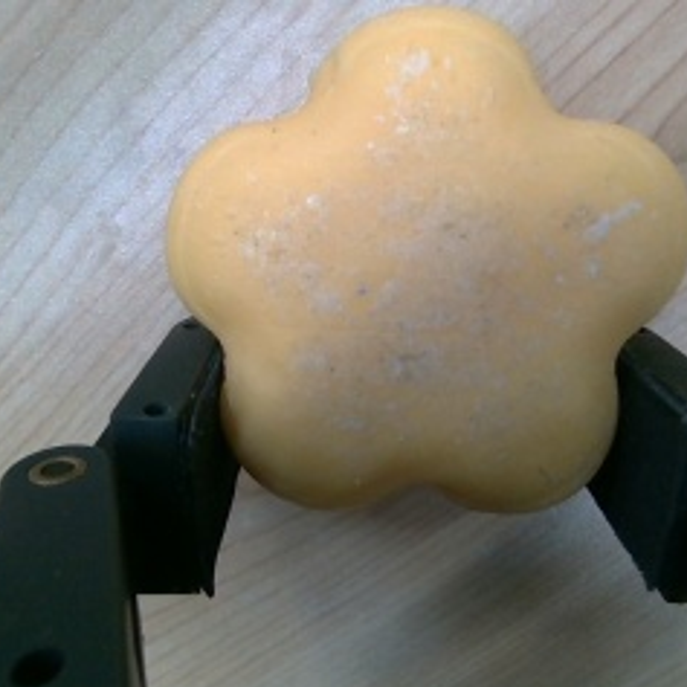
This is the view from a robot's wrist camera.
Input: Along the viewing direction, how far away is the flower-shaped orange soap bar?
(1) 7 cm
(2) 12 cm
Output: (1) 7 cm
Input: Width of the flower-shaped orange soap bar greater than 10 cm?
(1) Yes
(2) No
Output: (2) No
